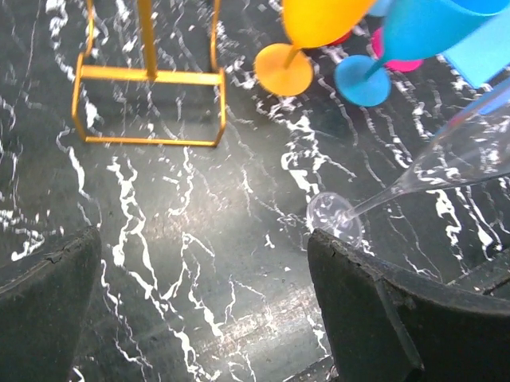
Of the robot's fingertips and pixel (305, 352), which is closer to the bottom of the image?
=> Pixel (305, 352).
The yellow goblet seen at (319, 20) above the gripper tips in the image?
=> Yes.
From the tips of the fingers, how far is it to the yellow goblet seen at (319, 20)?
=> Around 249 mm.
